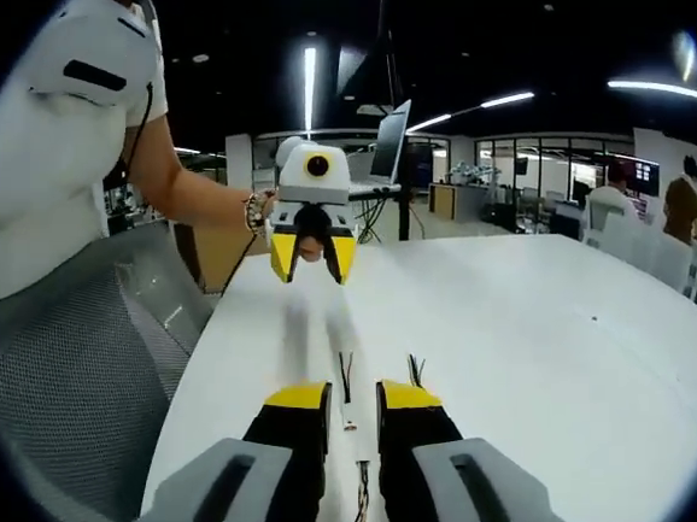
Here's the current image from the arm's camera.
Is the laptop at [391, 142] at less than 30cm from the camera? (Y/N)
=> N.
Estimate depth: pixel [484, 201]. In centimetres, please. Digits only.
=> 490.3
Find the real distance, not the image one, between pixel [362, 289] and the laptop at [391, 142]. In centimetres, please. Digits only.
=> 49.8
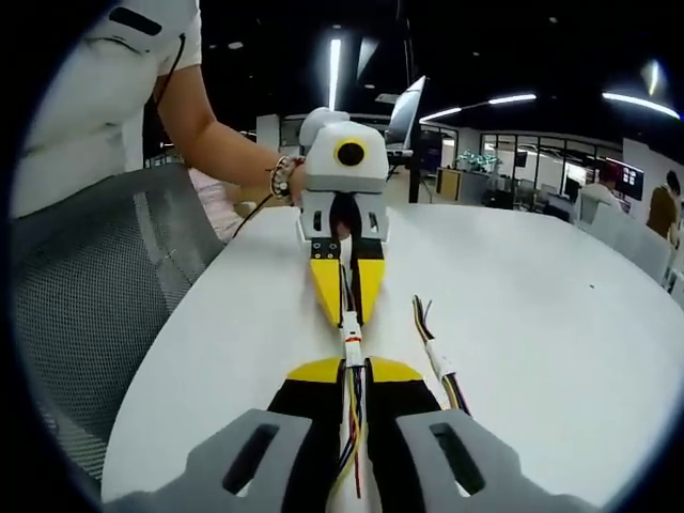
Is pixel [395, 315] at less than 30cm from the camera? (Y/N)
=> Y.
Estimate depth: the white connector at [352, 344]. In centimetres, please. Digits only.
=> 13.5
Find the real distance, not the image one, between the white connector at [352, 344] and pixel [437, 115]. In centimetres, please. Digits only.
=> 695.4
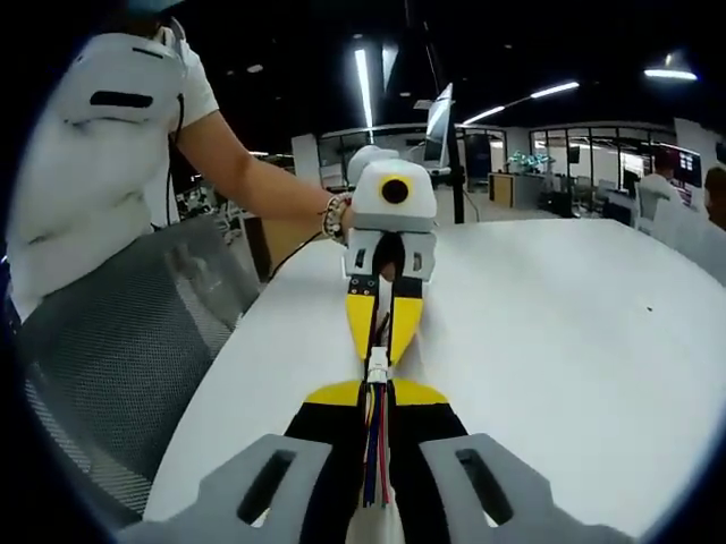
Is pixel [310, 249] at less than 20cm from the camera? (Y/N)
=> N.
Estimate depth: pixel [438, 164]. In centimetres, please. Digits only.
=> 56.8
Find the real distance, not the image one, between pixel [438, 164] and pixel [346, 151]. In centimetres, please. Digits only.
=> 587.2
